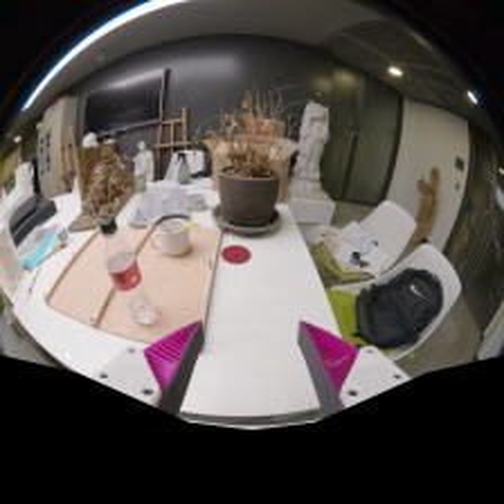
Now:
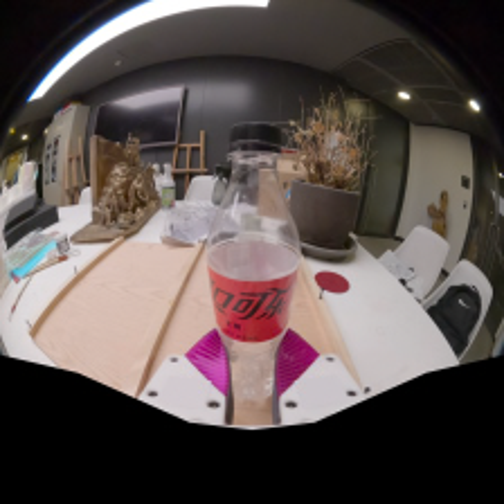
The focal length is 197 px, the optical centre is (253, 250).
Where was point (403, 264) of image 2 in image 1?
[368, 237]
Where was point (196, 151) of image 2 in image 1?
[179, 126]
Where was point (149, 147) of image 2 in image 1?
[135, 126]
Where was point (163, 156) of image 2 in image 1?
[148, 133]
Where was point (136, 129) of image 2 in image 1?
[121, 112]
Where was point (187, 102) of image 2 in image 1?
[170, 82]
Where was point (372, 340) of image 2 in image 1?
[239, 304]
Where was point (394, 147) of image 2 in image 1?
[385, 119]
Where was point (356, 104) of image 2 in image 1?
[347, 76]
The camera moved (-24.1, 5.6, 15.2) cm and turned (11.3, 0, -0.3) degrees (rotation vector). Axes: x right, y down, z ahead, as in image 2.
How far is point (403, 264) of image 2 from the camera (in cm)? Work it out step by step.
Match in image 1: (368, 237)
Lens distortion: too large to triangulate
Estimated depth ≈ 107.8 cm
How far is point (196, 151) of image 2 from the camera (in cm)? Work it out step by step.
Match in image 1: (179, 126)
Lens distortion: too large to triangulate
Estimated depth ≈ 221.9 cm
